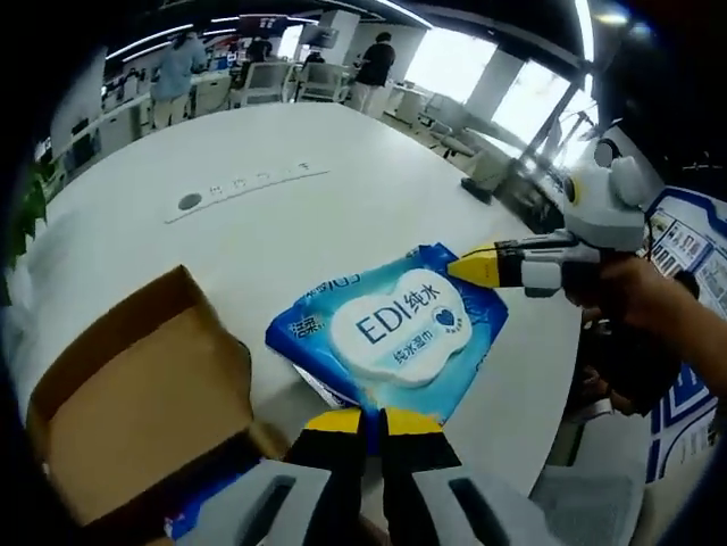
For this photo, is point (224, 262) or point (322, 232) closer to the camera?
point (224, 262)
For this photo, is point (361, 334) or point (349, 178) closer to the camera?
point (361, 334)
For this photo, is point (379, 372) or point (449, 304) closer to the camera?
point (379, 372)
